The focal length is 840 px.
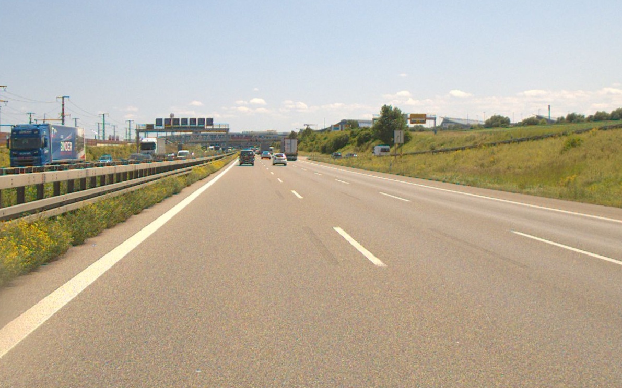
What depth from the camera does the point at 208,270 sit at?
11.1 metres

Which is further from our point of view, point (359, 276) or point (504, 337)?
point (359, 276)

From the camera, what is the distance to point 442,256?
1296 centimetres

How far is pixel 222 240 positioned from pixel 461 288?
19.5 feet

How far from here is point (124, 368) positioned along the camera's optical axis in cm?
601

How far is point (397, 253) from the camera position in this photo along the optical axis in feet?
43.8

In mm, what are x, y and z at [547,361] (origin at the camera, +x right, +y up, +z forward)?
(1739, -1177, 6385)

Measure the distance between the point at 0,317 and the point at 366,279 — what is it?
4.48 m

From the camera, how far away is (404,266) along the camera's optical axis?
11797 mm

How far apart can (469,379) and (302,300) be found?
331 cm

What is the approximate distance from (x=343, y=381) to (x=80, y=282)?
5058mm

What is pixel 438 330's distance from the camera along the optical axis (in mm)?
7576

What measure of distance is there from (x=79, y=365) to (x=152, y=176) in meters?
23.5

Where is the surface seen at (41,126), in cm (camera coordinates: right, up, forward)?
(-2039, 486, 6277)

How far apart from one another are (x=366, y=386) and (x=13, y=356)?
267 centimetres

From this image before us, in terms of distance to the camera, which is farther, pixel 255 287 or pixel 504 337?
pixel 255 287

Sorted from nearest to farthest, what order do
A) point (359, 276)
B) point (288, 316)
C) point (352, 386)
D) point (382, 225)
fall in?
point (352, 386), point (288, 316), point (359, 276), point (382, 225)

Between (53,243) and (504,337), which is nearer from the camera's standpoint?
(504,337)

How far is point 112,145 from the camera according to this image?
2724cm

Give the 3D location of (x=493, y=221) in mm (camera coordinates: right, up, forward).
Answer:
(4341, -615, 20393)

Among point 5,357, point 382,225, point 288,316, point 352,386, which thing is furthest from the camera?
point 382,225

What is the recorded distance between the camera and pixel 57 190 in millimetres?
16432

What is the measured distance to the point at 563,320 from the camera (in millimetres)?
8093
